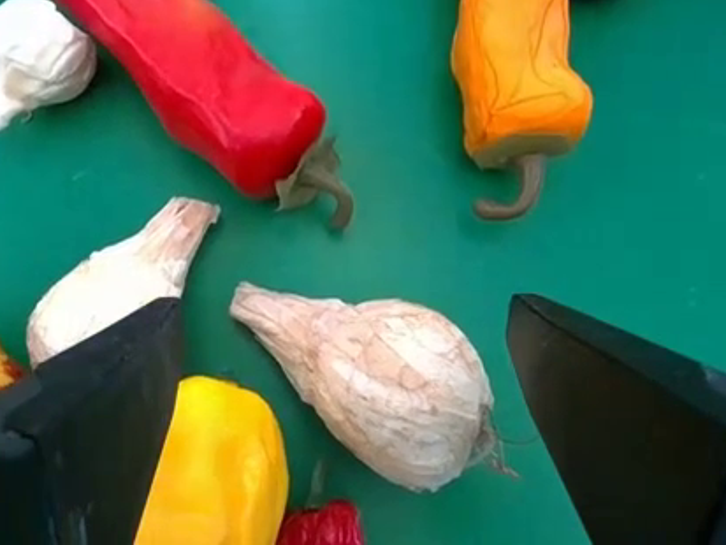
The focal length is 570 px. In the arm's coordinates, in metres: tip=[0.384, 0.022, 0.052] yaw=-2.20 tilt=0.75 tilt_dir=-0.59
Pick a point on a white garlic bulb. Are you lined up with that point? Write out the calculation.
White garlic bulb: at (378, 361)
Going straight down, the gripper lands at: (334, 354)
Offset right in the image ≈ 0.010 m
Offset up in the image ≈ -0.002 m
Image right, in the arm's axes = (cos(yaw), sin(yaw)) = (cos(-2.20), sin(-2.20)) = (-0.589, -0.808)
Image up, in the arm's axes = (-sin(yaw), cos(yaw)) = (0.808, -0.589)
Move = offset right × image right + offset up × image up = 0.010 × (-0.589, -0.808) + (-0.002) × (0.808, -0.589) = (-0.008, -0.007) m
New position = tip + move = (0.384, 0.022) + (-0.008, -0.007) = (0.376, 0.015) m
Distance to move = √((-0.008)² + (-0.007)²) = 0.011 m
Lined up (within 0.02 m)? 0.011 < 0.02, so yes
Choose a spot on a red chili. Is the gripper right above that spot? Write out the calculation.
Red chili: at (238, 113)
Going straight down, the gripper lands at: (334, 354)
Offset right in the image ≈ -0.025 m
Offset up in the image ≈ 0.067 m
Image right, in the arm's axes = (cos(yaw), sin(yaw)) = (cos(-2.20), sin(-2.20)) = (-0.589, -0.808)
Image up, in the arm's axes = (-sin(yaw), cos(yaw)) = (0.808, -0.589)
Move = offset right × image right + offset up × image up = -0.025 × (-0.589, -0.808) + 0.067 × (0.808, -0.589) = (0.069, -0.019) m
New position = tip + move = (0.384, 0.022) + (0.069, -0.019) = (0.453, 0.003) m
Distance to move = √(0.069² + (-0.019)²) = 0.072 m
Lined up (within 0.02 m)? 0.072 ≥ 0.02, so no
